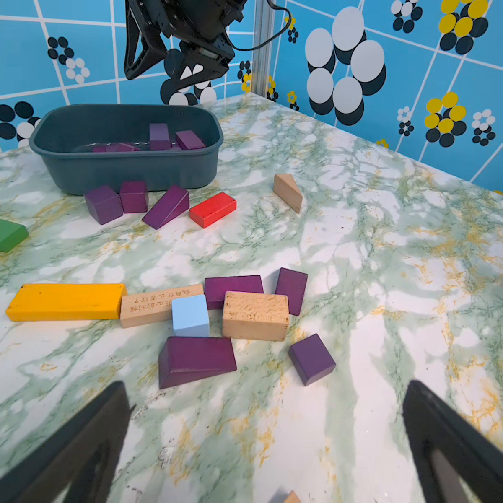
Moving a pointer leftward across the image, is the light-blue cube at (189,308) reached after the yellow bar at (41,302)?
no
If this image were projected onto a thin screen and watched from behind the screen, would the yellow bar appear to the right or left of the light-blue cube at (189,308)?
right
